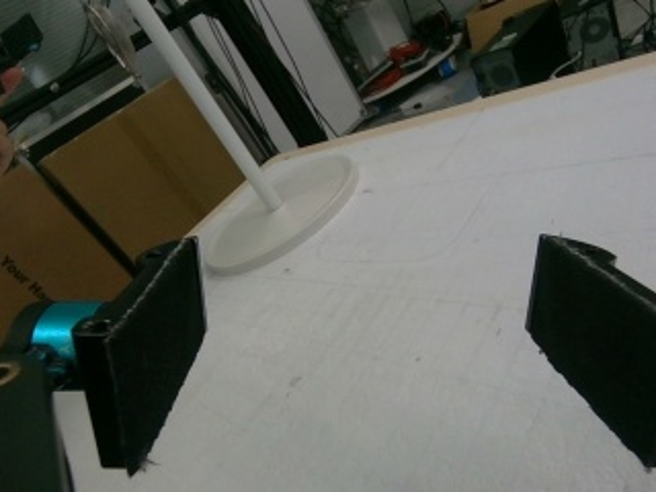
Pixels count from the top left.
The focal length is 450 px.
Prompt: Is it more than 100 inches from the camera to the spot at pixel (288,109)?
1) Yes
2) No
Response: 2) No

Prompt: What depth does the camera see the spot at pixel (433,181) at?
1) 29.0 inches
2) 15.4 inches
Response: 2) 15.4 inches

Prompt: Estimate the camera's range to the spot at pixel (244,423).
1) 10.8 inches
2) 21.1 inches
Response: 1) 10.8 inches

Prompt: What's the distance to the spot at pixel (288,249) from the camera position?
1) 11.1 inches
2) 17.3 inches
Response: 2) 17.3 inches

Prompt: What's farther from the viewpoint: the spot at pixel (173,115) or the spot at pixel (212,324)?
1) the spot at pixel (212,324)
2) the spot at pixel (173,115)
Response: 2) the spot at pixel (173,115)

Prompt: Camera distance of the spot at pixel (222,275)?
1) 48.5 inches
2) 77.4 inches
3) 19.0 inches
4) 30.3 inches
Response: 3) 19.0 inches

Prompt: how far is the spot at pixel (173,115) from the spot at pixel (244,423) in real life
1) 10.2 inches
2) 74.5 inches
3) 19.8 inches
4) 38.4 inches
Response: 2) 74.5 inches

